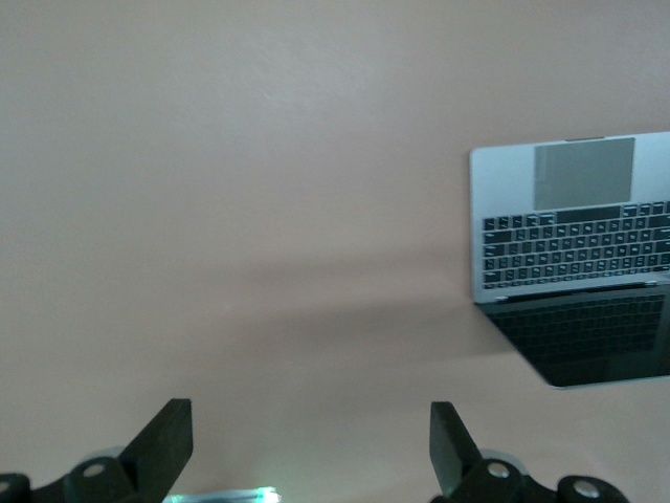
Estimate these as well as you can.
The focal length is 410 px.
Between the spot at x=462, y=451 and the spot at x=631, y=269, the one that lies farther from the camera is the spot at x=631, y=269.
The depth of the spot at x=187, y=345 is fifty-six centimetres.
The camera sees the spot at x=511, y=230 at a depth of fifty-four centimetres.
